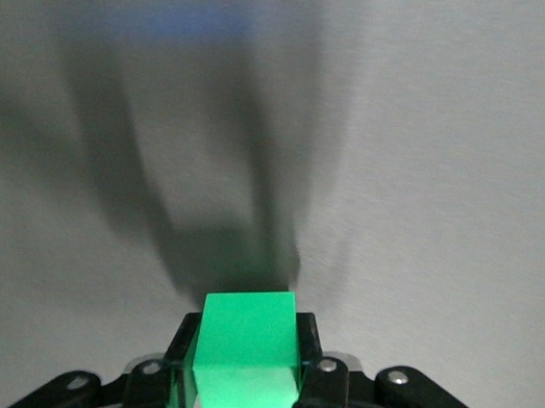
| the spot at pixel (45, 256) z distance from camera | 150 millimetres |
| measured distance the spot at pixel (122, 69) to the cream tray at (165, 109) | not visible |
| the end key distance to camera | not in this picture |
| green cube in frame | Y |
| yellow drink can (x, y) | no yellow drink can in view |
